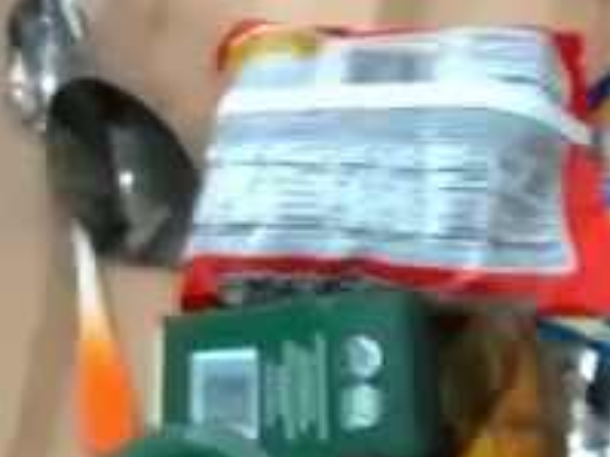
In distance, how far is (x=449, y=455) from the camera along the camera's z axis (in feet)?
0.941

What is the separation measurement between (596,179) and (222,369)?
0.454ft

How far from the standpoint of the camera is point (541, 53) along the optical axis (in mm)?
344

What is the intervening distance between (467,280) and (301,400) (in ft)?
0.207

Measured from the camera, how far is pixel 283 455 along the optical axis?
0.936 ft

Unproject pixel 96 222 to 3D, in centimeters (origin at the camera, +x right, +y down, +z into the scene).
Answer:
(-6.7, -0.1, 35.0)

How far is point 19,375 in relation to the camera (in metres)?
0.338

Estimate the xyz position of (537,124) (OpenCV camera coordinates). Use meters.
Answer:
(0.077, -0.034, 0.322)

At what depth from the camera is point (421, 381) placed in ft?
0.952

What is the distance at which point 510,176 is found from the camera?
315 mm

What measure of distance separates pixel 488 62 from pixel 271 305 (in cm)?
11.1

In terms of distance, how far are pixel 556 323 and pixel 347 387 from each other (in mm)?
70

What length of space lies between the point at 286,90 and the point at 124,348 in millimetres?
101

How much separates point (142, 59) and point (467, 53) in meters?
0.129

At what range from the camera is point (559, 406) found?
306 mm

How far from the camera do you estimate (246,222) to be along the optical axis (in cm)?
32.3

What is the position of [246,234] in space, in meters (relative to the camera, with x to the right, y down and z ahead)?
(-0.017, 0.002, 0.322)

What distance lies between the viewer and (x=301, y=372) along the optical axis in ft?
0.976
